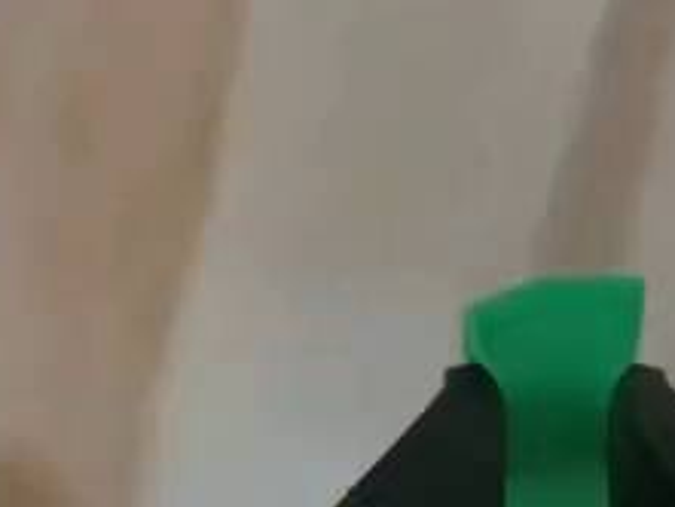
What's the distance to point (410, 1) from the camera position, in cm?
That's 12.4 centimeters.
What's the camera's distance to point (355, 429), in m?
Depth: 0.143 meters.
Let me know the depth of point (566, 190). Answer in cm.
Depth: 13.2 centimeters.
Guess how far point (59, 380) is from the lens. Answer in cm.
It's about 13.9 centimeters away.
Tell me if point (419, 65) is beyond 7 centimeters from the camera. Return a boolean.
true
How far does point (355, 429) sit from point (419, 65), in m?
Roughly 0.053 meters.
